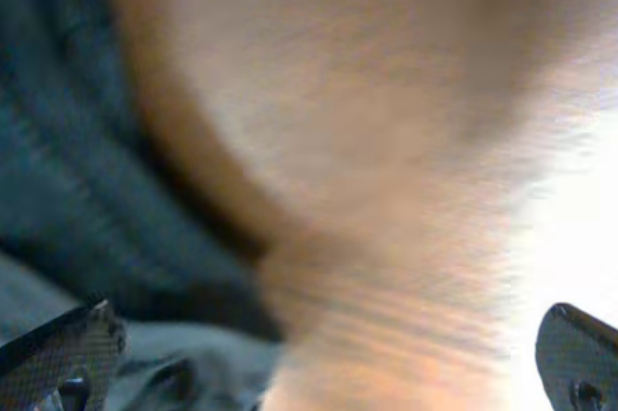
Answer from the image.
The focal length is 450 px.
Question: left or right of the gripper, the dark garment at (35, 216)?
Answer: Left.

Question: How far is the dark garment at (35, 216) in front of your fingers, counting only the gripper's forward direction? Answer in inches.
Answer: 2.8 inches.

